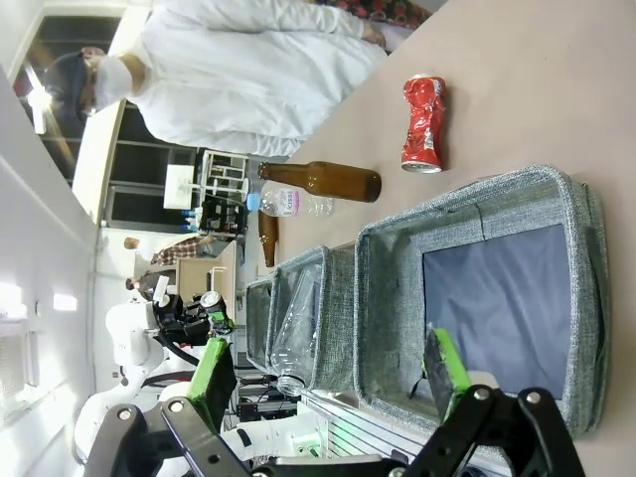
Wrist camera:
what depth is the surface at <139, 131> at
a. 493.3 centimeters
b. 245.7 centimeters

a

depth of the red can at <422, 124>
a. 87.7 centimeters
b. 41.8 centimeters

b

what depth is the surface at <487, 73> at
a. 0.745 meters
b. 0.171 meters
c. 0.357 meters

c

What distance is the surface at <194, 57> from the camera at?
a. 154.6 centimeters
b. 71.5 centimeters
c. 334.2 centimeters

b

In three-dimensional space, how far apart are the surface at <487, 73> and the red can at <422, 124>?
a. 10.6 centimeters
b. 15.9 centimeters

a

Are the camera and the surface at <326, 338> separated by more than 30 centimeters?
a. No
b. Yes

b

